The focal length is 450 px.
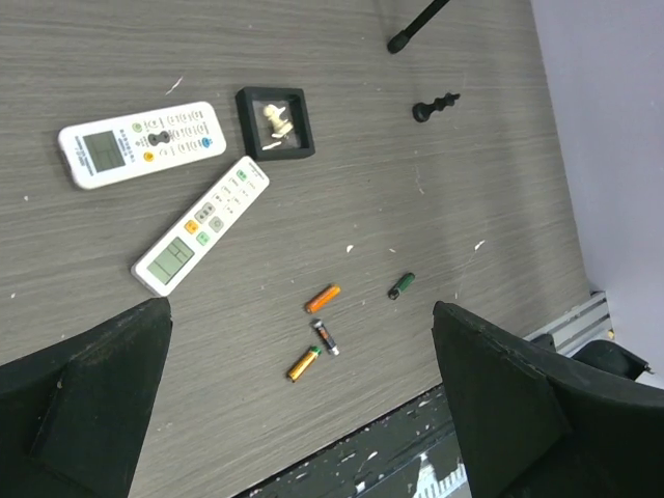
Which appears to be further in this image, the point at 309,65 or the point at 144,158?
the point at 309,65

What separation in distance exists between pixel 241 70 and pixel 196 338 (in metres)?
0.27

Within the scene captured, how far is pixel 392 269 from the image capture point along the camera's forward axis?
0.54 metres

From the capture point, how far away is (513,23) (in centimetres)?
75.8

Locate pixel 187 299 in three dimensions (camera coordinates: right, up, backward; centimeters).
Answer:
(-12.8, -4.4, -38.8)

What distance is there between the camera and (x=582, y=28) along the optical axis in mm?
767

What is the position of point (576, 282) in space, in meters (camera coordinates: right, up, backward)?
(0.422, -0.058, -0.795)

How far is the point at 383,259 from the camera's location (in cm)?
53.1

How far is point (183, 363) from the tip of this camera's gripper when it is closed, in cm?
27.1

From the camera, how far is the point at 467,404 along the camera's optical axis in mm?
117

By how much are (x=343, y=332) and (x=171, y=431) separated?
199mm

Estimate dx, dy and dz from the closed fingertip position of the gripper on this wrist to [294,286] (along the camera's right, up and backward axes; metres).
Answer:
(-0.028, -0.020, -0.306)

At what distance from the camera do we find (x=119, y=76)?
37.2cm

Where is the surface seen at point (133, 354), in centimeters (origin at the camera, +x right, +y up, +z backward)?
(-5.2, -2.7, -11.3)

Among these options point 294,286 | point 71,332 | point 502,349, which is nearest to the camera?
point 502,349

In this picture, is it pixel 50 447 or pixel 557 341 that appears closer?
pixel 50 447

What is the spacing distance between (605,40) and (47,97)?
0.81 meters

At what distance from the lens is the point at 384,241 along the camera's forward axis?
1.751ft

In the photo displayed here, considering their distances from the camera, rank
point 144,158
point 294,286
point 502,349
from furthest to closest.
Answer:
point 294,286
point 144,158
point 502,349

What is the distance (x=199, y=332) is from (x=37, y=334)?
0.12 m

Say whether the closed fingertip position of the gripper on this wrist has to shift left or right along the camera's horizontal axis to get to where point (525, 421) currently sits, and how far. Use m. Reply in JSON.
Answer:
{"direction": "right", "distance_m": 0.048}

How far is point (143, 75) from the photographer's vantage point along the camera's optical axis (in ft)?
1.26

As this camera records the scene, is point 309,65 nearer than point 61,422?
No

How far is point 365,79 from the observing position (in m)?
0.54

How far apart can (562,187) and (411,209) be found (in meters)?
0.39

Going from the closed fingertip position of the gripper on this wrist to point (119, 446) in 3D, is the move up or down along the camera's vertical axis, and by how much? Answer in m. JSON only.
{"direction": "down", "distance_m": 0.029}

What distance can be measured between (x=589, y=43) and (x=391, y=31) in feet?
1.32
